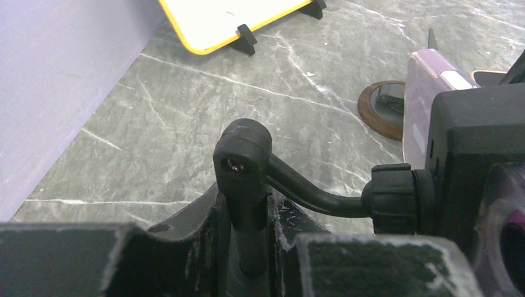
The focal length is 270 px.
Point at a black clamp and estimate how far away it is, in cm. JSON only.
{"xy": [243, 44], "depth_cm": 37.3}
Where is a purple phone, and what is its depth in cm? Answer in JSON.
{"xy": [434, 77], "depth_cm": 10.1}
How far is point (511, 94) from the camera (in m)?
0.065
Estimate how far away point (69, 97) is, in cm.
29.8
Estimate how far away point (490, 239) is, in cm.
7.0
